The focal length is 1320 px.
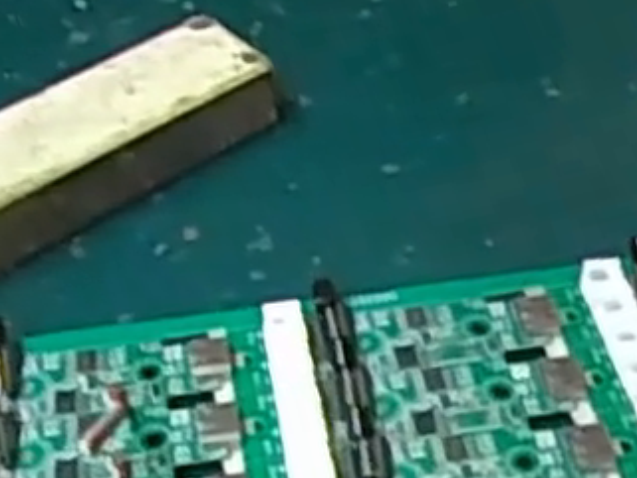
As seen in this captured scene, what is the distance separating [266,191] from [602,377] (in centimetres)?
8.7

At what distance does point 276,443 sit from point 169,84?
0.093 metres

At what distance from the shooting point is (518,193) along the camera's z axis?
29.4 centimetres

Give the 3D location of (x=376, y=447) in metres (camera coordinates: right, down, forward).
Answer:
(0.010, 0.037, 0.237)

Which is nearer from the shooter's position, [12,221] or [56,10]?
[12,221]

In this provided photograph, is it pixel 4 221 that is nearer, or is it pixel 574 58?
pixel 4 221

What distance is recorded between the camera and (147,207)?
29.0 cm

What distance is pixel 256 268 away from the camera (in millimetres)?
276

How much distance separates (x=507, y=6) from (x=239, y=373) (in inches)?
5.59

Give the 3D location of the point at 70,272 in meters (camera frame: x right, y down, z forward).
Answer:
(-0.051, 0.007, 0.276)

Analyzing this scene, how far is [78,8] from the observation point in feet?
1.142

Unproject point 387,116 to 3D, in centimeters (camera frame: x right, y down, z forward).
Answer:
(1.6, -2.9, 31.2)

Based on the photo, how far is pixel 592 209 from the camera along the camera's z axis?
0.285 meters

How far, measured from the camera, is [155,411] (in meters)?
0.244

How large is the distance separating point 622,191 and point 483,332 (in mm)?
57

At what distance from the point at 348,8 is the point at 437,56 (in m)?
0.034

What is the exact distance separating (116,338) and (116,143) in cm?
4.6

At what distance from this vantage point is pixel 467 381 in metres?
0.248

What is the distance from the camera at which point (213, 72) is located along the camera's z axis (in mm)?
295

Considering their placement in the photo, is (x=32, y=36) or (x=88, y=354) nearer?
(x=88, y=354)

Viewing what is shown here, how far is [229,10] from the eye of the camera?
34.7 centimetres

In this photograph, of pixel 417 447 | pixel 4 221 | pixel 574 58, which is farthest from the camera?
pixel 574 58

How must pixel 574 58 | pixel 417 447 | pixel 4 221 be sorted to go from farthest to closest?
pixel 574 58
pixel 4 221
pixel 417 447
